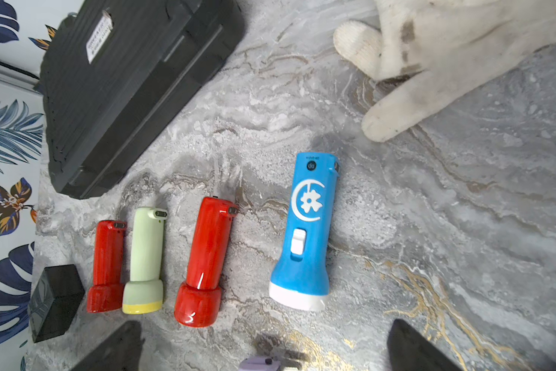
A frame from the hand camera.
sideways + vertical offset from gripper axis to the glove
A) left 5.2 in, down 4.2 in
B) left 5.2 in, up 4.2 in
C) right 5.2 in, down 4.2 in
D) right 5.2 in, up 4.2 in
Answer: D) right 5.2 in, up 4.2 in
Say the depth of the glove.
A) 6.7 in
B) 12.8 in
Answer: A) 6.7 in
hand lined up w/ the red flashlight at 199,292 to within 2 in?
A) Yes
B) No
Answer: B) No
Measure the sideways offset of the blue flashlight at 299,278 from the jaws.
A) left 0.9 in
B) right 0.9 in
Answer: B) right 0.9 in
What is the projected distance from the fingertips to the blue flashlight at 299,278 along the approach direction?
A) 3.2 in
B) 1.9 in
Answer: A) 3.2 in
